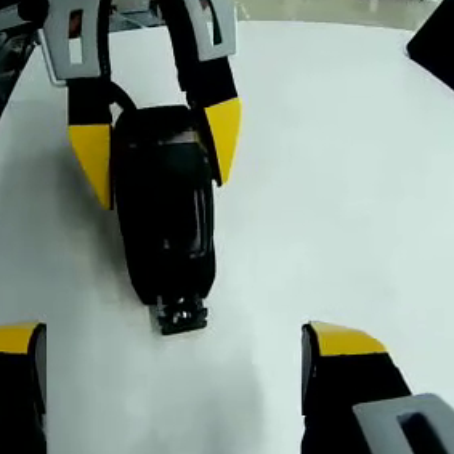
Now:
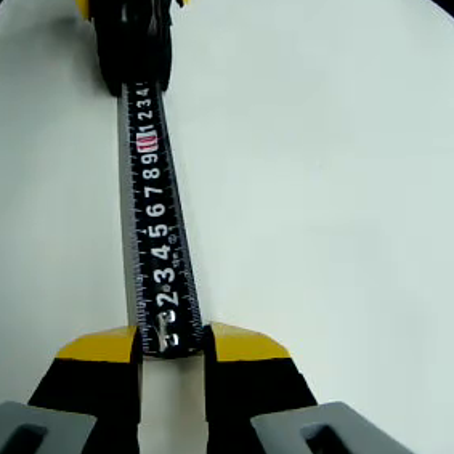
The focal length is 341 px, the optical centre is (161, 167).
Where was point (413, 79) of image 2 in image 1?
[448, 221]
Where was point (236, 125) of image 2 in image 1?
[278, 334]
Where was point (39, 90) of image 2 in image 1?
[55, 279]
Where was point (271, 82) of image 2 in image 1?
[312, 266]
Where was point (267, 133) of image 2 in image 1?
hidden
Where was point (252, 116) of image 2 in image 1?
[294, 318]
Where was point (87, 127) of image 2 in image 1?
[117, 340]
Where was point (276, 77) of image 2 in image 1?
[317, 258]
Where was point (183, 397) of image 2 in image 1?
out of view
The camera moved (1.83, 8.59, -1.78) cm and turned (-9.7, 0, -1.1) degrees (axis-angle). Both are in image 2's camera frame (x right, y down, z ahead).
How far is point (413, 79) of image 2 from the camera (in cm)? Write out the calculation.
Same point in image 1: (448, 221)
Lens distortion: too large to triangulate
Depth: about 21.7 cm
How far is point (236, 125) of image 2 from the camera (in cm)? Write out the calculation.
Same point in image 1: (278, 334)
Lens distortion: too large to triangulate
Depth: about 18.9 cm
